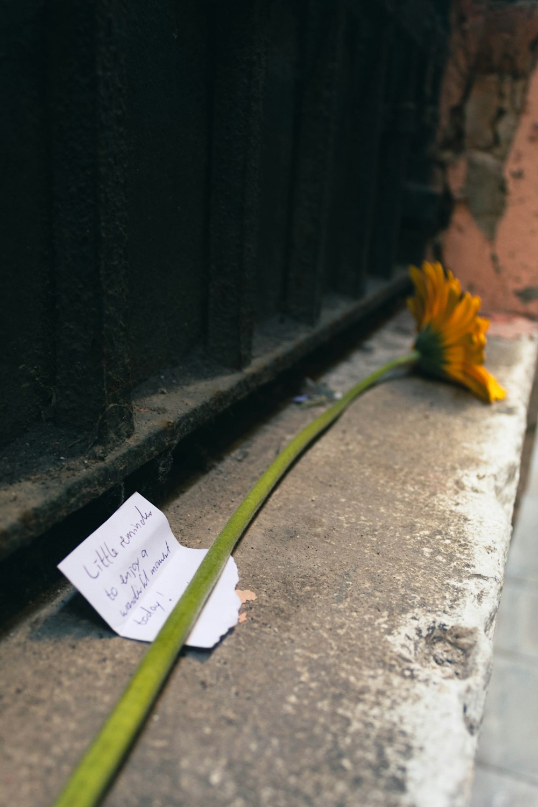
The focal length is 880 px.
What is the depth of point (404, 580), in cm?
32.4
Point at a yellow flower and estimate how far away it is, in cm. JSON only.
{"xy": [451, 332], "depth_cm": 49.4}
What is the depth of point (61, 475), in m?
0.30
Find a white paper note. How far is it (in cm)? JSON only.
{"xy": [147, 575], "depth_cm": 31.1}
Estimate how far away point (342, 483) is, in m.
0.39
